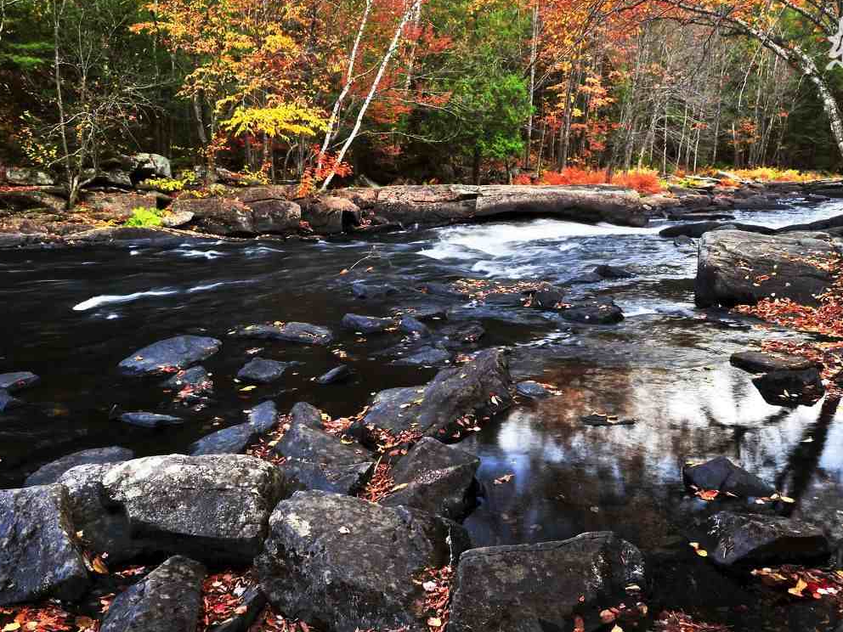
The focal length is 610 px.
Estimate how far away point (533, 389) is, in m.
6.79
